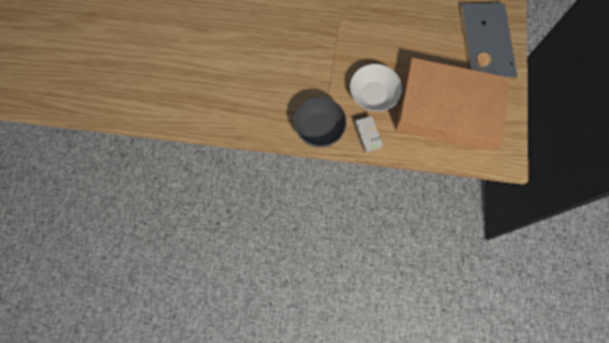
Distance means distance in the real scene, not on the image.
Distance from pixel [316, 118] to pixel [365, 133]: 118 millimetres
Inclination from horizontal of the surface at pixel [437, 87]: 0°
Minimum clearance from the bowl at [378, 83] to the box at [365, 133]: 11 millimetres
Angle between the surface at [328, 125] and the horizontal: 1°
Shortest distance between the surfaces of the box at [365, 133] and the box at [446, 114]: 45 millimetres
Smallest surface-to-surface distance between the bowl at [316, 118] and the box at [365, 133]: 23 millimetres
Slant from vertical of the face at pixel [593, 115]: 0°
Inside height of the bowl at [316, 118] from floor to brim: 42 millimetres
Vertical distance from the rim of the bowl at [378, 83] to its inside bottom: 31 millimetres
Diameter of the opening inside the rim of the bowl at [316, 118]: 109 millimetres
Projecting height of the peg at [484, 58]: 10 millimetres
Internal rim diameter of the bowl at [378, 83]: 112 millimetres
